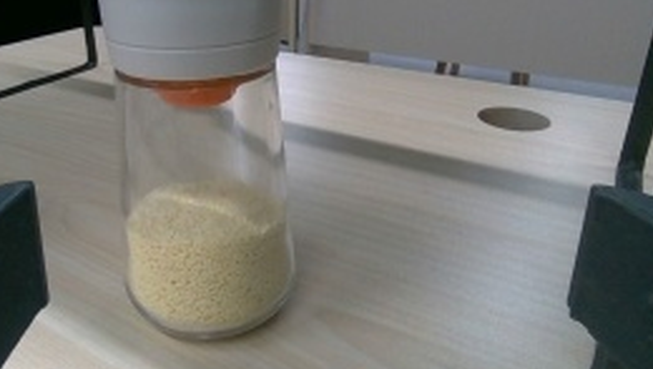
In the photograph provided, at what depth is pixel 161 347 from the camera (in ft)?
0.658

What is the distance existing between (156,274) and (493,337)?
0.422 ft

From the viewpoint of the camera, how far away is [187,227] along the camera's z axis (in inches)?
6.81

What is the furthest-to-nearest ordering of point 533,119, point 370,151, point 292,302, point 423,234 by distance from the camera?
point 533,119 > point 370,151 > point 423,234 > point 292,302

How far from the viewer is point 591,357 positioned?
21.5 centimetres

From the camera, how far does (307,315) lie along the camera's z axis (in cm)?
22.3

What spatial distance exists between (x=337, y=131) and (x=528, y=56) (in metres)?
1.302

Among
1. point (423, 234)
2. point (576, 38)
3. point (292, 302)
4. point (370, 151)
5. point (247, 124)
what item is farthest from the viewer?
point (576, 38)

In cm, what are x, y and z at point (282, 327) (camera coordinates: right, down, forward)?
(-1.8, 5.6, 21.5)

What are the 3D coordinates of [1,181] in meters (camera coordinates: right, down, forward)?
(-0.192, -0.001, 0.301)

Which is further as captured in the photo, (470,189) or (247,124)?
(470,189)

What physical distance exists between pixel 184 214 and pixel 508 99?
13.98 inches

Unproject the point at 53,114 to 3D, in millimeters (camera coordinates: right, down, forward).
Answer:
(-210, -54, 395)

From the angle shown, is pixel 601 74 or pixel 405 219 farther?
pixel 601 74

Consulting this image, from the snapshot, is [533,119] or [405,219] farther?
[533,119]

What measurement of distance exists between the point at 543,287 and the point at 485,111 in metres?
0.210

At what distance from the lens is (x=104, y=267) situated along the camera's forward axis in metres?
0.240

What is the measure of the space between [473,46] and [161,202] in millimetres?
1553

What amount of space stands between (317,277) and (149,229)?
8.9 cm

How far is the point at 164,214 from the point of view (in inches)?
6.76

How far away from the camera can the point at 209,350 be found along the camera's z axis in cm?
20.2

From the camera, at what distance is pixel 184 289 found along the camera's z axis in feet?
0.609

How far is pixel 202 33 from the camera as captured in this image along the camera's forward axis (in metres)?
0.137
